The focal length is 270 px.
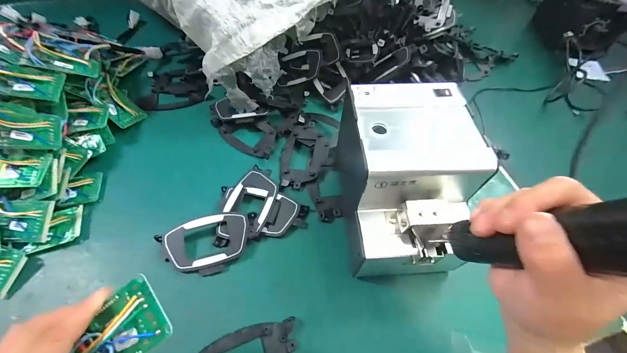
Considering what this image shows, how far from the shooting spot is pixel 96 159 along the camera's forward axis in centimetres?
40.0

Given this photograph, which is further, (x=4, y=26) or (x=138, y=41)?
(x=138, y=41)

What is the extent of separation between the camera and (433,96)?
293mm

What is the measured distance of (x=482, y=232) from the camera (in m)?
0.173

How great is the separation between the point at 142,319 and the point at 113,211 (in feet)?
0.747

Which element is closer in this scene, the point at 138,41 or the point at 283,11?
the point at 283,11

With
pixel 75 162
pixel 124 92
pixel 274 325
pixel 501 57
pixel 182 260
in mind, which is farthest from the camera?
pixel 501 57

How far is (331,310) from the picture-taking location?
0.302 meters

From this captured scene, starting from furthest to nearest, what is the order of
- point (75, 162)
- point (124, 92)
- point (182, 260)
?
point (124, 92) > point (75, 162) > point (182, 260)

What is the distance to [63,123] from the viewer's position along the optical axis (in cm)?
38.4

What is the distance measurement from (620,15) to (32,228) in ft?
3.423

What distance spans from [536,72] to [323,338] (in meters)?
0.666

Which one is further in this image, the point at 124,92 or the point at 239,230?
the point at 124,92

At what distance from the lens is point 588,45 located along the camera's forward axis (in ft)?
1.922

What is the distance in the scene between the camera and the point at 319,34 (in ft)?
1.567

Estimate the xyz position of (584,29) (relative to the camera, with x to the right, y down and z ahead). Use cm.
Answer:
(58.1, -31.6, 58.3)

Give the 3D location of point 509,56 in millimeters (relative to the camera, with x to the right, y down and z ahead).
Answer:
(419, -256, 582)

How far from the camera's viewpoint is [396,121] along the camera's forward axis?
27.4cm

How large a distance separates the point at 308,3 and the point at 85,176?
40.2 cm

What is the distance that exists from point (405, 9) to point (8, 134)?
0.658m

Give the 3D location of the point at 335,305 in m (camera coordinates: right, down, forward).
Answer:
(0.024, 0.145, 0.305)

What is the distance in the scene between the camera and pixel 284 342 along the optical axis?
287 millimetres

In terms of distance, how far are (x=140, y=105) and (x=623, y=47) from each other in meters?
1.019
